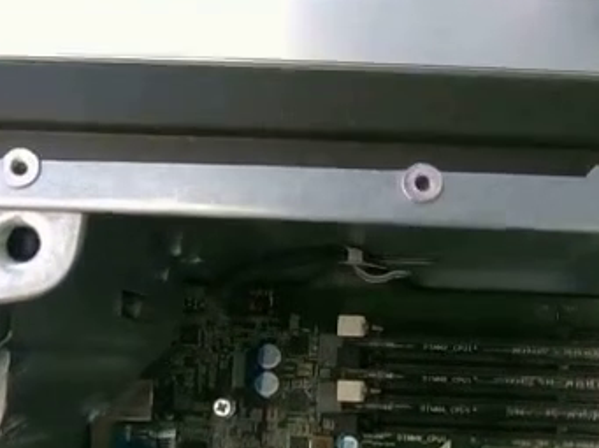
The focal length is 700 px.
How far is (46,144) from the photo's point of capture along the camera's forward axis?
0.090 metres

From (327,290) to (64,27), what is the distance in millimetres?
149

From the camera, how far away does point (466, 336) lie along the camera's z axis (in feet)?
0.742

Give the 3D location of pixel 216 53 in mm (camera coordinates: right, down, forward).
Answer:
(-31, -64, 276)

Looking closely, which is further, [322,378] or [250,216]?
[322,378]

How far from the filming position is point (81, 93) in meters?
0.090

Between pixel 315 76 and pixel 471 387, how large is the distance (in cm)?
16.1

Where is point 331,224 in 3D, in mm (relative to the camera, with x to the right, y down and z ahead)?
(4, 0, 90)

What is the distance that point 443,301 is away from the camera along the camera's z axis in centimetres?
22.9

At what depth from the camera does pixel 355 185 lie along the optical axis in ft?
0.284

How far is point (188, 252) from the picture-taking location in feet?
0.576

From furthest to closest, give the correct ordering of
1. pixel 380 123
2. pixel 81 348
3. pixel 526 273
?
pixel 526 273 > pixel 81 348 > pixel 380 123

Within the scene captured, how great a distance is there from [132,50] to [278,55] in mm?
56

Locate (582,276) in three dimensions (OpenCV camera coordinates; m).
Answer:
(0.088, 0.016, 0.212)

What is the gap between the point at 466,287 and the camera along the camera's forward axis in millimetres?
229

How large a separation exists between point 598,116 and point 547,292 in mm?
154

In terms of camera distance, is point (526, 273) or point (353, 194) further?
point (526, 273)

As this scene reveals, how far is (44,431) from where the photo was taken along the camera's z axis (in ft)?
0.483

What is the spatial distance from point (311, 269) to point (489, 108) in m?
0.127

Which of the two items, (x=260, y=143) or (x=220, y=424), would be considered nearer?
(x=260, y=143)

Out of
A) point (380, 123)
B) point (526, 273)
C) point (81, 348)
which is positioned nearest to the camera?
point (380, 123)

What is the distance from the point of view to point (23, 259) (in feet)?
0.305

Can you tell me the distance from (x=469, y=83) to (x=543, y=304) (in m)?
0.158
